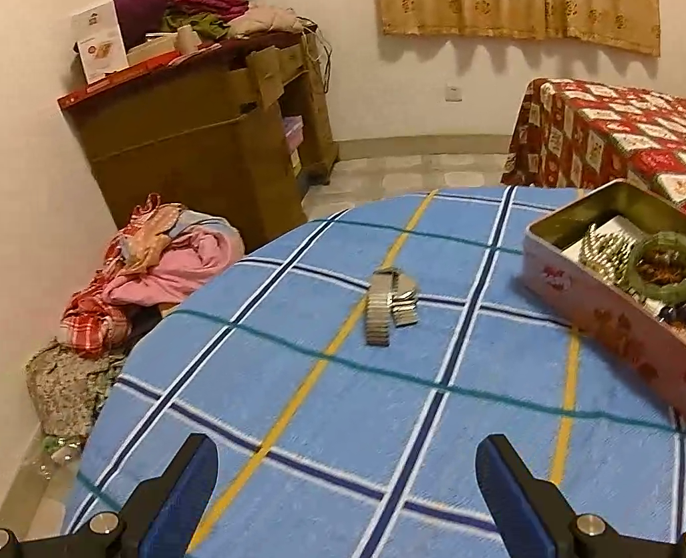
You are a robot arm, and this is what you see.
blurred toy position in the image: Blurred toy not visible
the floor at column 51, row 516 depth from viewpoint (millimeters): 754
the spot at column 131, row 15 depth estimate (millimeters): 958
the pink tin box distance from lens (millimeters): 205
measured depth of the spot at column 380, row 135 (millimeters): 2171
